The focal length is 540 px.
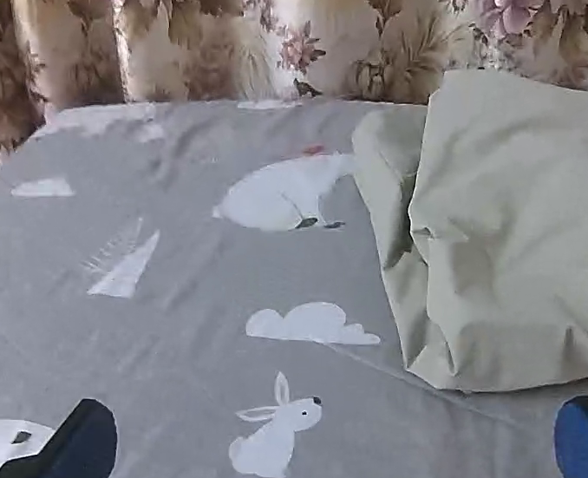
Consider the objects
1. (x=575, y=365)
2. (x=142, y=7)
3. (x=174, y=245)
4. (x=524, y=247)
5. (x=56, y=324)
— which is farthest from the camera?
(x=142, y=7)

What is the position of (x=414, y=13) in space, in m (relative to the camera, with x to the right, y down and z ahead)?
(0.153, -0.296, 0.645)

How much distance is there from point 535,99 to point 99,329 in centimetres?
33.5

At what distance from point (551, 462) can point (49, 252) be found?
37.8 centimetres

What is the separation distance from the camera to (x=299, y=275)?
0.364 meters

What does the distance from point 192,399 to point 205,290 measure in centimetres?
9.1

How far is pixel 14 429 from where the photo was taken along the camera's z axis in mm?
261

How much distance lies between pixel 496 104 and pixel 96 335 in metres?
0.309

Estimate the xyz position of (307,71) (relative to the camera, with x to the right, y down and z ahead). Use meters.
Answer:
(0.014, -0.198, 0.614)

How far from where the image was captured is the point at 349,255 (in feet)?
1.246

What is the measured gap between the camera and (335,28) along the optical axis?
1.910ft

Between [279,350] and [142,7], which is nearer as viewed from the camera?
[279,350]

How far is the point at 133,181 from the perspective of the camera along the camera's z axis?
482mm

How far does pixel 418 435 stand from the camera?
0.254 metres

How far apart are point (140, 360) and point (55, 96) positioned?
1.675 feet

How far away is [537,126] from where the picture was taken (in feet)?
1.077

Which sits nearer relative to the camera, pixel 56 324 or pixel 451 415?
pixel 451 415

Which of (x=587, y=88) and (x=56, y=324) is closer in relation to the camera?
(x=56, y=324)

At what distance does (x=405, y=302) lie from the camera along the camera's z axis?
12.35 inches

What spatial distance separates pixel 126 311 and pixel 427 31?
0.539 m

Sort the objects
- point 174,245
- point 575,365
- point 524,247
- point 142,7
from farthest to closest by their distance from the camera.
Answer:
1. point 142,7
2. point 174,245
3. point 524,247
4. point 575,365

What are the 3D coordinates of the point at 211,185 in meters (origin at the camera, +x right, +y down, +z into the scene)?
(-0.073, -0.047, 0.467)

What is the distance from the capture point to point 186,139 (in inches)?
21.65
